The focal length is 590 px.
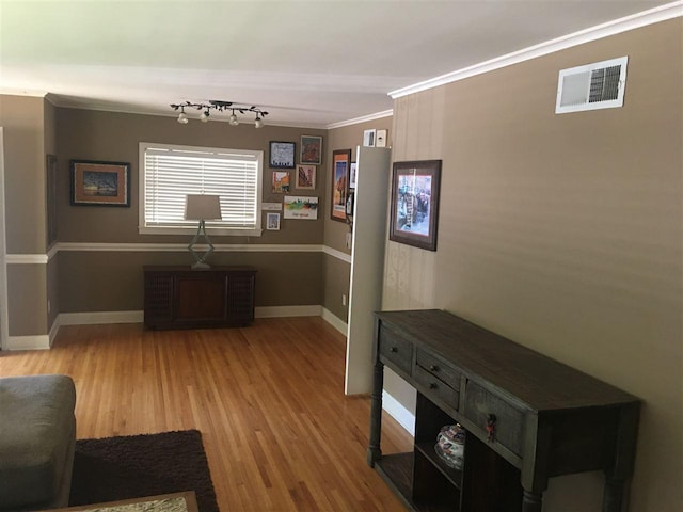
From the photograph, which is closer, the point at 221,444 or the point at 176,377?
the point at 221,444

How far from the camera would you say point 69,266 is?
6.20 meters

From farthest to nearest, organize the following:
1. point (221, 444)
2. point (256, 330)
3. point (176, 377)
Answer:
point (256, 330), point (176, 377), point (221, 444)

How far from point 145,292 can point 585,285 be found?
4.79 metres

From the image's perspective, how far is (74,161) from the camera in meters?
6.05

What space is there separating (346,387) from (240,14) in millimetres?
2931

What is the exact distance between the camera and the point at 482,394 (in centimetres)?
235

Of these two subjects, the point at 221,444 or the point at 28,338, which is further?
the point at 28,338

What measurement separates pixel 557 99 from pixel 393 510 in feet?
7.12

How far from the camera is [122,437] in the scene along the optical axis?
363 centimetres

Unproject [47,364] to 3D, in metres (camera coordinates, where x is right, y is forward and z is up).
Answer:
(-2.50, 4.98, -0.92)

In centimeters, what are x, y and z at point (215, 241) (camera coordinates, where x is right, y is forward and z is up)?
(-146, 675, 17)

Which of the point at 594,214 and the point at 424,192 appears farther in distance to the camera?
the point at 424,192

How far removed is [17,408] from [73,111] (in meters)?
4.12

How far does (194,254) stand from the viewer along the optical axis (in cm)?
653

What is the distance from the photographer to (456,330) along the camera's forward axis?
10.1ft

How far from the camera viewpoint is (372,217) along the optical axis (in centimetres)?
436

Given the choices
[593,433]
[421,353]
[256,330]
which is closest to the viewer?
[593,433]

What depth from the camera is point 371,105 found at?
194 inches

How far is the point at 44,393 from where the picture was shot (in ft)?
9.60

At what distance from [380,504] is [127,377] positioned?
257 centimetres

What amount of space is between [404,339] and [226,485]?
4.11 feet

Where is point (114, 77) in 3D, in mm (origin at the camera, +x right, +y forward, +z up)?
(-1573, 4066, 1240)
